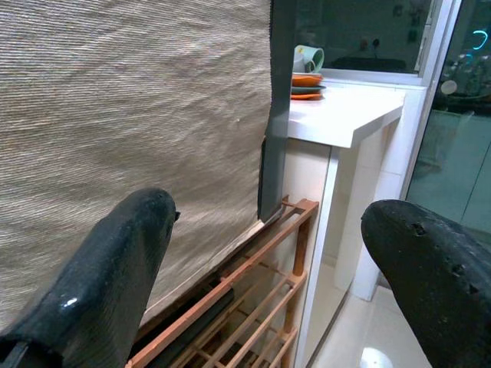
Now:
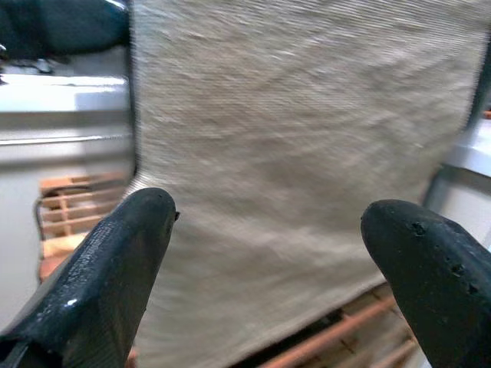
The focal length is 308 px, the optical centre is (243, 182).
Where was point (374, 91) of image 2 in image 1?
[179, 77]
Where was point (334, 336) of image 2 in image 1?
[213, 299]
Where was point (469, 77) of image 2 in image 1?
[262, 62]
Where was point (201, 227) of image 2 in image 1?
[36, 217]
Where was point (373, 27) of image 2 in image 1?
[160, 25]
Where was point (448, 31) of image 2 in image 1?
[231, 28]
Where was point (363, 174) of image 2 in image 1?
[192, 148]
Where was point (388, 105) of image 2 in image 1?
[196, 88]
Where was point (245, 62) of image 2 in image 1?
[39, 57]
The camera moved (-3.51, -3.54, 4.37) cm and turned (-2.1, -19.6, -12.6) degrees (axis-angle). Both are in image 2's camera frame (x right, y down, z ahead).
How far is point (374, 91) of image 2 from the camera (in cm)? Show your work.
Same point in image 1: (179, 77)
Lens distortion: small
With the camera's turn undone = (179, 77) rotated by (2.1, 19.6, 12.6) degrees = (311, 64)
Parallax in x = 311 - 374 = -63 px
Pixels from centre = 311 - 243 = 68 px
Depth = (focal length · move right - pixels from centre · move ahead) / parallax = (308 · (-3.51) - 68 · 4.37) / (-63) = (-1081.08 - 297.16) / (-63) = -1378.24 / (-63) = 21.9 cm
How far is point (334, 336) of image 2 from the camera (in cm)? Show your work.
Same point in image 1: (213, 299)
Lens distortion: small
With the camera's turn undone = (213, 299) rotated by (2.1, 19.6, 12.6) degrees = (295, 290)
Parallax in y = 290 - 336 = -46 px
Pixels from centre = 290 - 182 = 108 px
Depth = (focal length · move down - pixels from centre · move ahead) / parallax = (308 · (-3.54) - 108 · 4.37) / (-46) = (-1090.32 - 471.96) / (-46) = -1562.28 / (-46) = 34.0 cm
